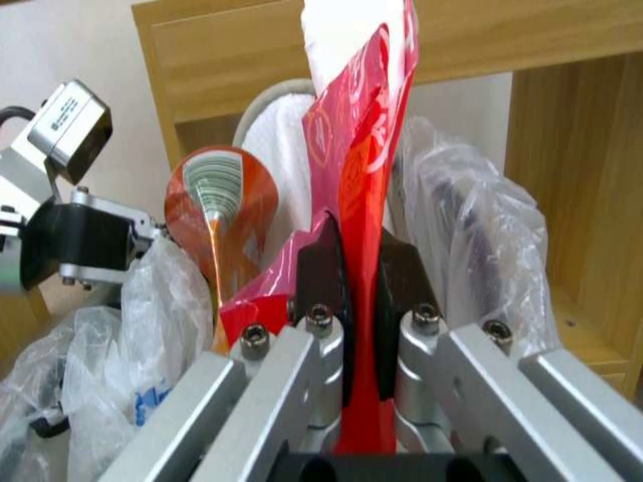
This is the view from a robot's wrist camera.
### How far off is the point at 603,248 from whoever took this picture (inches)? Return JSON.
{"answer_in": 18}

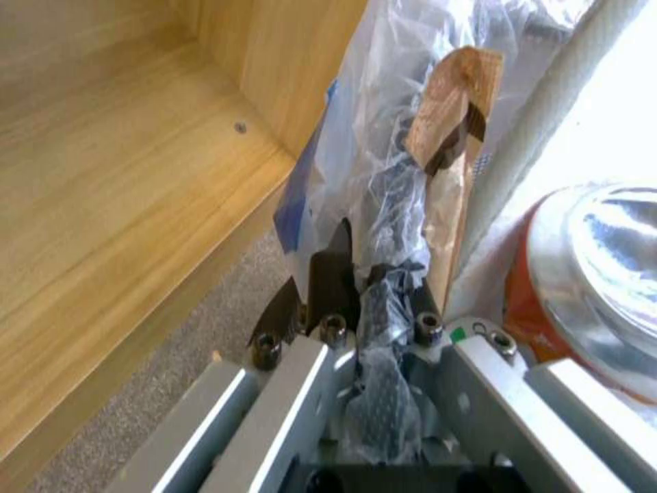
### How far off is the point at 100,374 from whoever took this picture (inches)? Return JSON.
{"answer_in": 10}

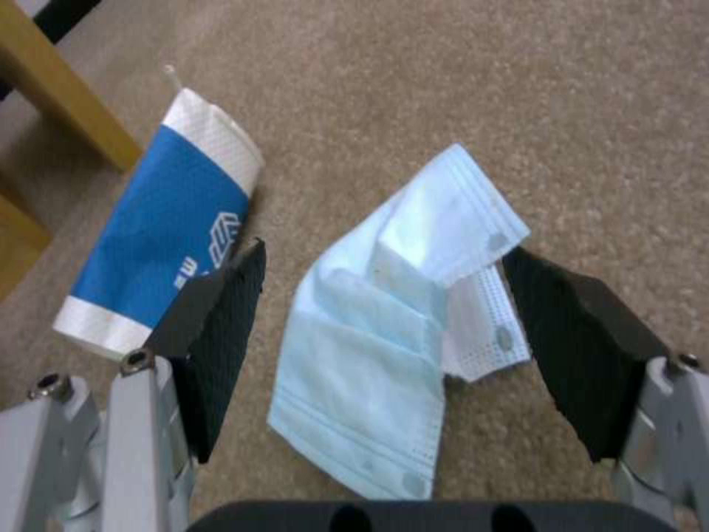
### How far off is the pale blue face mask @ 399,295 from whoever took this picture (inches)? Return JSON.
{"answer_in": 5}

